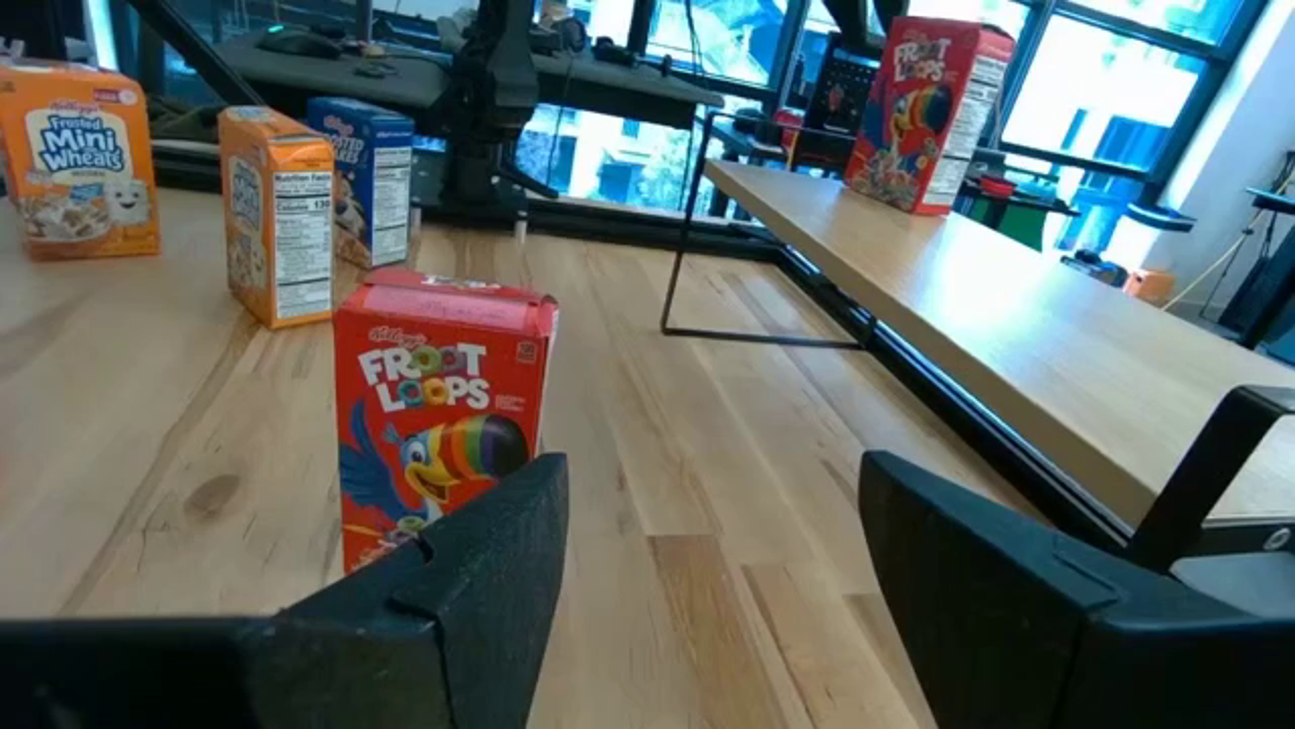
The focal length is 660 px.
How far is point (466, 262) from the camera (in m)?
0.606
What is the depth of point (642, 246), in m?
0.767
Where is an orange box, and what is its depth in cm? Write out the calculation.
Pixel: (276, 158)
Opposite edges: (276, 112), (276, 327)
Span in pixels = 327 - 112 = 215 px
True span ~ 13.5 cm
Distance = focal length * true span / span in pixels = 660 * 13.5 / 215 = 41.4 cm
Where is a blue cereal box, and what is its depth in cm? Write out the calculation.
Pixel: (371, 132)
Opposite edges: (360, 102), (360, 266)
Span in pixels = 266 - 102 = 164 px
True span ~ 12.9 cm
Distance = focal length * true span / span in pixels = 660 * 12.9 / 164 = 51.9 cm
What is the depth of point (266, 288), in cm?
41.9
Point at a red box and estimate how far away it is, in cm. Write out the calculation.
Pixel: (442, 343)
Opposite edges: (338, 421), (539, 421)
Span in pixels = 539 - 338 = 201 px
True span ~ 7.2 cm
Distance = focal length * true span / span in pixels = 660 * 7.2 / 201 = 23.6 cm
